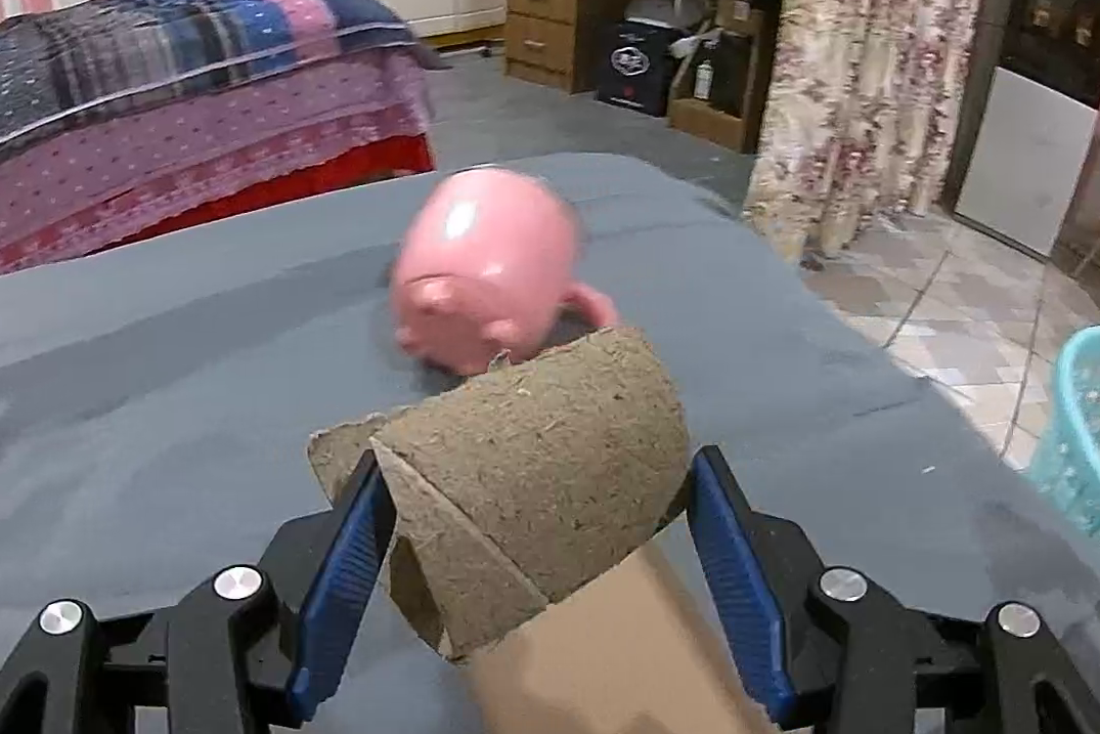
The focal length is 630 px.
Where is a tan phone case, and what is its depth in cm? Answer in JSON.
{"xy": [620, 683], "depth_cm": 16.5}
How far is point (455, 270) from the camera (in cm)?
24.7
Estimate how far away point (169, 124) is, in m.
0.900
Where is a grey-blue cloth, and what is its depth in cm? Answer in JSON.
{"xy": [97, 429], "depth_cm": 23.2}
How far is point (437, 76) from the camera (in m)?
2.465
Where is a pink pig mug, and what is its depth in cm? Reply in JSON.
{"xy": [484, 281], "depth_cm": 24.8}
